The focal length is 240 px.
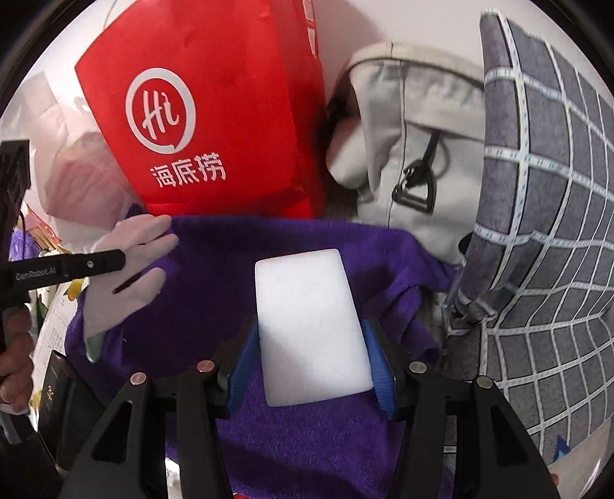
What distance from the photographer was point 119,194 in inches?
9.26

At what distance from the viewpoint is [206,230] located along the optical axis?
0.23m

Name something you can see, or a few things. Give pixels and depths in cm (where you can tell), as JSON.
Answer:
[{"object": "white sponge block", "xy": [311, 330], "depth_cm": 10.6}, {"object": "grey checked cushion", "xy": [545, 230]}, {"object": "purple towel", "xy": [215, 269], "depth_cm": 22.0}, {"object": "grey cloth bag", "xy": [415, 154], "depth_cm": 14.6}]

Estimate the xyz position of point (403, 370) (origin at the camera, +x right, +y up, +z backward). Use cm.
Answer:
(3.2, -3.8, -7.2)

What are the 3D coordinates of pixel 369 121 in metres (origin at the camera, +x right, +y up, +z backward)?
(0.041, 0.100, -0.145)

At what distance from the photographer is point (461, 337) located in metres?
0.13

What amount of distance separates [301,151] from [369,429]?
7.75 inches

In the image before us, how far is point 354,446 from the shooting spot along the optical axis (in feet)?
0.35

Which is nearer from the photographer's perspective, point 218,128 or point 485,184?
point 485,184

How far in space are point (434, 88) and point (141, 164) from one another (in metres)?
0.27

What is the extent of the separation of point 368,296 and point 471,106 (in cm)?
15.5

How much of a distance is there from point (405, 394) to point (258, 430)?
11.7cm

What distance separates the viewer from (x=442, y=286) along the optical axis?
0.525ft

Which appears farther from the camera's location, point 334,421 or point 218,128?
point 218,128

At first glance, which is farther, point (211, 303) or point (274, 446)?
point (211, 303)

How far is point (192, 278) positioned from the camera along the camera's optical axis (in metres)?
0.22

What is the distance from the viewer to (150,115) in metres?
0.14

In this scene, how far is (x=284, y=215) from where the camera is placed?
211 millimetres
